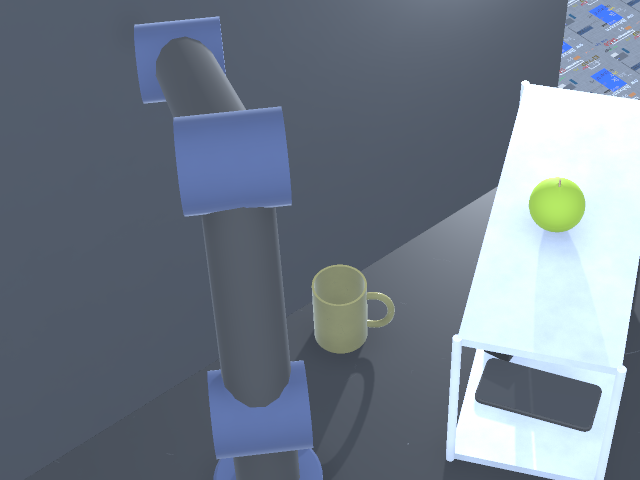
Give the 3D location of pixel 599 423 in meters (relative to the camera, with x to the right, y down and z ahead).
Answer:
(0.353, 0.231, 1.701)

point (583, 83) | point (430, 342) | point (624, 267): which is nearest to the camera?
point (624, 267)

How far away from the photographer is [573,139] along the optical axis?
1.734 meters

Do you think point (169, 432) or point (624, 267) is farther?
point (169, 432)

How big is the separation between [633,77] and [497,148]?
890 millimetres

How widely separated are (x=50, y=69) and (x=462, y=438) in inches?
27.97

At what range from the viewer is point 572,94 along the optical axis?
5.886ft

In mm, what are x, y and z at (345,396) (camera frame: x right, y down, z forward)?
(33, 204, 1759)

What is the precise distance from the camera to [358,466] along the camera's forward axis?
1.684 meters

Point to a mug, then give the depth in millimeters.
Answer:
[347, 319], 1759 millimeters

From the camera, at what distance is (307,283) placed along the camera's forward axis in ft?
7.931

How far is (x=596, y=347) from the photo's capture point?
1.500m

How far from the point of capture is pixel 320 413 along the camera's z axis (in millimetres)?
1742

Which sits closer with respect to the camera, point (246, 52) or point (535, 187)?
point (535, 187)

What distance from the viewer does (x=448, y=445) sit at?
166.1 cm

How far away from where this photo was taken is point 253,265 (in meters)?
1.399

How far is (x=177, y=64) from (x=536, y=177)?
18.38 inches

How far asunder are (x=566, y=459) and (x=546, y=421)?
0.059 m
